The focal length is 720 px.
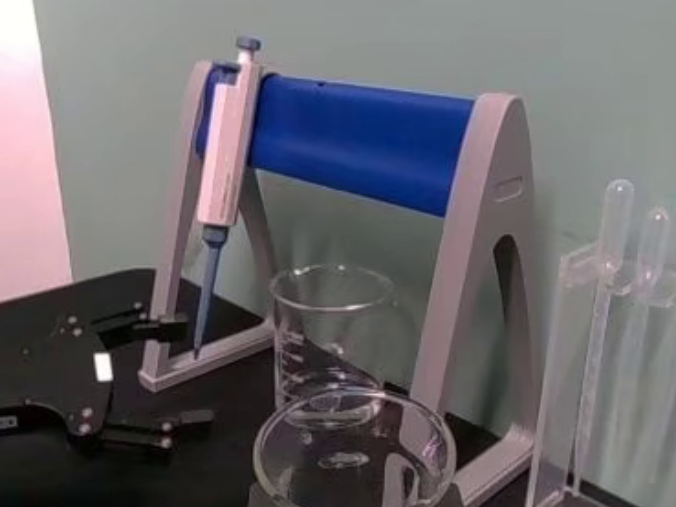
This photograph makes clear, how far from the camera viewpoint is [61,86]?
982mm

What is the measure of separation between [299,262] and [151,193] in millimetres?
266

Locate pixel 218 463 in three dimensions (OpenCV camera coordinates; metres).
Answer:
(-0.087, 0.154, 0.519)

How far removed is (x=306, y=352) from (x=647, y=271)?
238 mm

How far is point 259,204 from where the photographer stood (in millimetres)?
639

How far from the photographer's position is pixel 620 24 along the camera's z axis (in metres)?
0.425

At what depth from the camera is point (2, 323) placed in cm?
72.0

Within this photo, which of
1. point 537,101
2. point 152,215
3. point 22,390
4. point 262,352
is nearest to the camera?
point 22,390

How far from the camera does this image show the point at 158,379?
61.0cm

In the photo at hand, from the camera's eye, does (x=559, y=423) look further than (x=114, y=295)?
No

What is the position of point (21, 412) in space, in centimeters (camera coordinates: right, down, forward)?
(-16.5, 8.3, 36.9)

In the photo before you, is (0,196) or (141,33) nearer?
(141,33)

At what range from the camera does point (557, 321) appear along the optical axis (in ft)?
1.361

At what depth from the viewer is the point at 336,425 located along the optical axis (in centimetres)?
16.4

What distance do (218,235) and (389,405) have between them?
0.385 m

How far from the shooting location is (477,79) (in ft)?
1.654

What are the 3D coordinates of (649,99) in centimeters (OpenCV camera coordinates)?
(18.0, -8.9, 42.3)

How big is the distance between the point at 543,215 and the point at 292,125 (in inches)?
7.19

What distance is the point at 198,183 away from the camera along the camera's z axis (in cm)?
56.7

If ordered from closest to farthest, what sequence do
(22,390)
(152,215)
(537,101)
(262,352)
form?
(22,390) → (537,101) → (262,352) → (152,215)

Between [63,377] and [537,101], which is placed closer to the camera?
[63,377]

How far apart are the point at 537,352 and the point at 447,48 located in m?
0.222

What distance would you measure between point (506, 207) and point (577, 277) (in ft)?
0.182
